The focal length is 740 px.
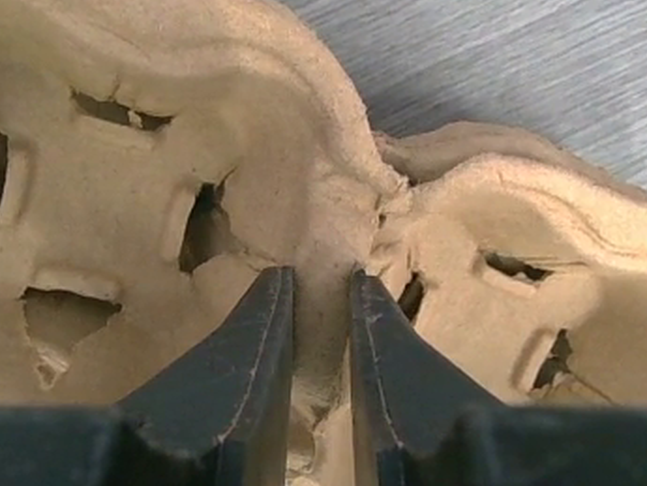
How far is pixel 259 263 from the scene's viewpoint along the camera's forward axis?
15.9 centimetres

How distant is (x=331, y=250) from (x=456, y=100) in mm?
98

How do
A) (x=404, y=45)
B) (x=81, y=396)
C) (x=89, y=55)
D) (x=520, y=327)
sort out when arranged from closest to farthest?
(x=89, y=55)
(x=81, y=396)
(x=520, y=327)
(x=404, y=45)

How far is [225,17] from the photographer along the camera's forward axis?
131mm

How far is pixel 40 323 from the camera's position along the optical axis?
0.539ft

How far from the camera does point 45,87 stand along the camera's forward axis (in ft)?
0.482

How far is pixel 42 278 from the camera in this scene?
6.24 inches

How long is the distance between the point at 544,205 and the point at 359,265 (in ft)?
0.143

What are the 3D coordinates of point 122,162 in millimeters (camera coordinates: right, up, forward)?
(-43, 17, 157)

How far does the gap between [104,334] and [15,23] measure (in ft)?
0.228

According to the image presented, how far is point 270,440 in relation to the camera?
98mm

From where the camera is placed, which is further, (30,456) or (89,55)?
(89,55)

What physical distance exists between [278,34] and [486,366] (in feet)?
0.329

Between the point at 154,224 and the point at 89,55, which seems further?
the point at 154,224

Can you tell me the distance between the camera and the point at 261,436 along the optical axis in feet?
0.283

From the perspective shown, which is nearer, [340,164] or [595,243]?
[340,164]

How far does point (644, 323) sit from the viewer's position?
177 millimetres

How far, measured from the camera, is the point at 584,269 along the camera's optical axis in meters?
0.172

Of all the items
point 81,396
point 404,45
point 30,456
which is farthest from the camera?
point 404,45

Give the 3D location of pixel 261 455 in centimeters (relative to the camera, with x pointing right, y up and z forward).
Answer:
(-0.7, -2.5, 8.7)

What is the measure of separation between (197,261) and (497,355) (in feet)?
0.256

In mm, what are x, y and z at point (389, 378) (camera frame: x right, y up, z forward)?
(8, -16, 91)

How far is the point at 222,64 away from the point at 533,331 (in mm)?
103
